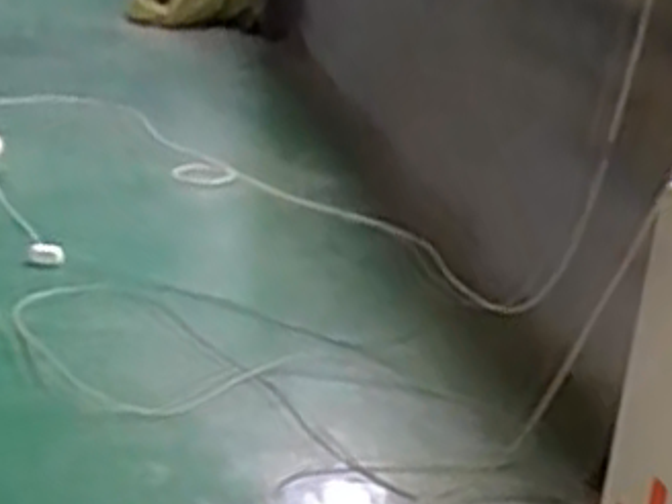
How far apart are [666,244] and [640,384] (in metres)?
0.10

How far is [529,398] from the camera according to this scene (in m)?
2.71

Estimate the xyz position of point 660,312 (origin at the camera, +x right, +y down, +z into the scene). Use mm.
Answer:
(209, 39, 808)

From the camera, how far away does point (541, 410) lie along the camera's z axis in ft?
8.70

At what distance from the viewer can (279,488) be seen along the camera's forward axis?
8.957 ft

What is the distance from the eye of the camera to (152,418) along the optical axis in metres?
2.94

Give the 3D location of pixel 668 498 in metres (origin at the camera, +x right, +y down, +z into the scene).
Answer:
(0.218, 0.162, 0.814)

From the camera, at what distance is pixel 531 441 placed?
2683 mm

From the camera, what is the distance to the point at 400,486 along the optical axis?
9.191 ft

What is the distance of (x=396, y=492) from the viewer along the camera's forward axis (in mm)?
2755

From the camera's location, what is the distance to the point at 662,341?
808mm

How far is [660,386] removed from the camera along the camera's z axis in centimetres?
81.1

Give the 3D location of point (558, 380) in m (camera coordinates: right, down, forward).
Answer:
(0.462, 0.266, 2.598)
